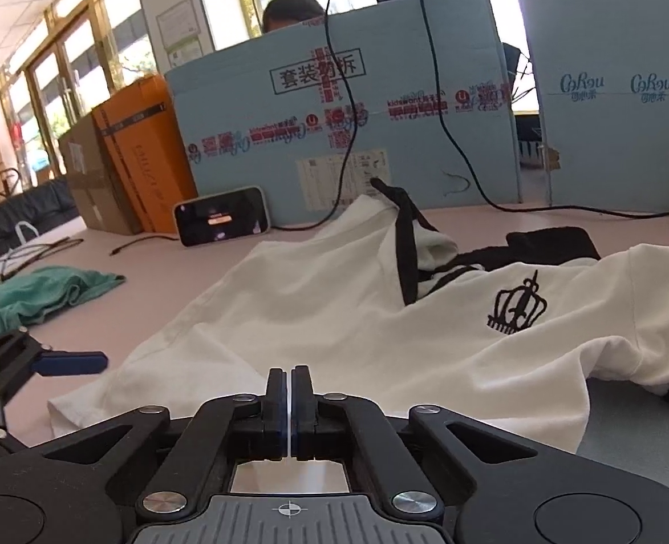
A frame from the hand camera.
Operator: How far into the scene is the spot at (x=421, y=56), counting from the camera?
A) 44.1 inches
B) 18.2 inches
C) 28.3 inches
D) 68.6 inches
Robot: B) 18.2 inches
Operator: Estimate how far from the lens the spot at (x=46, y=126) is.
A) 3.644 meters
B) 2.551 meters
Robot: A) 3.644 meters
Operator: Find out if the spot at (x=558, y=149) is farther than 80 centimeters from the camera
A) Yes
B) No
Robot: B) No
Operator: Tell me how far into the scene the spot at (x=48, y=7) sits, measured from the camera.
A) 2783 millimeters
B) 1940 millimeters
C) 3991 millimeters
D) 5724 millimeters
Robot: A) 2783 millimeters
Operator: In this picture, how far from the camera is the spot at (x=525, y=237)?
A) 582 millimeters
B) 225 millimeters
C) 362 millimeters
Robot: C) 362 millimeters
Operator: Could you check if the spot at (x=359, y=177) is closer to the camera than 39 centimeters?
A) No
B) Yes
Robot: A) No
